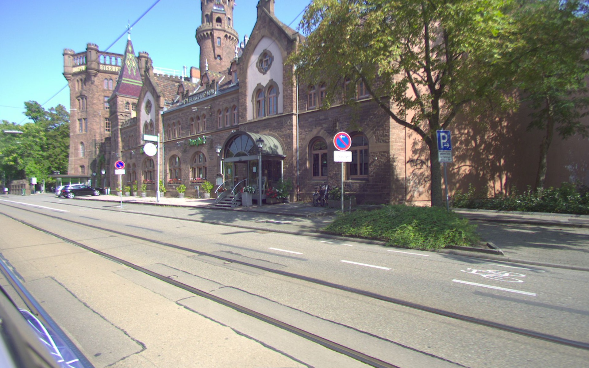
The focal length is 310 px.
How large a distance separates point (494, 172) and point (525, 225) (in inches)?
326

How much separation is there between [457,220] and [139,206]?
22435mm

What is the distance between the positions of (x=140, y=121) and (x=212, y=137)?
497 inches

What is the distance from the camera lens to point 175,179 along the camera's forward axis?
95.2 feet

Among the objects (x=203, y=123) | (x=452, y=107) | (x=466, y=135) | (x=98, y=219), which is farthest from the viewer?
(x=203, y=123)

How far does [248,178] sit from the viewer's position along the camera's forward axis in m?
21.0

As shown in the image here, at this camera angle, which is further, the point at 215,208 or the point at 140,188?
the point at 140,188

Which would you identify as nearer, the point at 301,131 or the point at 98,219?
the point at 98,219

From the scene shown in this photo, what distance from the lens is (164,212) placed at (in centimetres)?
1808

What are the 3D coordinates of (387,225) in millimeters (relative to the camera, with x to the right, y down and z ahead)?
(2724, 1160, 8527)

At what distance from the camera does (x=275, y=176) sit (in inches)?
766

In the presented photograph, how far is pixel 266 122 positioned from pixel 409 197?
9.90 meters

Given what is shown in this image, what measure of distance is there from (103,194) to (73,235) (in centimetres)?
3652

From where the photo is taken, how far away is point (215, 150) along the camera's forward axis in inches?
949

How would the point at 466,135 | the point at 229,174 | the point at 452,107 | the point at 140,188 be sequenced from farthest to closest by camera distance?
the point at 140,188, the point at 229,174, the point at 466,135, the point at 452,107

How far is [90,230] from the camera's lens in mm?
10850

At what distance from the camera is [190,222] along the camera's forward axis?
14.3 metres

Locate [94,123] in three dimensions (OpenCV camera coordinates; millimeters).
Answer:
(-31437, -9282, 49081)

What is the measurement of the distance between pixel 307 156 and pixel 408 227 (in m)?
10.7

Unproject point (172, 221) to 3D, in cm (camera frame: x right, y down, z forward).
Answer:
(-570, 180, 1480)

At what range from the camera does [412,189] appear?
50.1ft

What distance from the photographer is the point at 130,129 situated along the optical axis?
34877 millimetres

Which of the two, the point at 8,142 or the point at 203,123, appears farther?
the point at 8,142
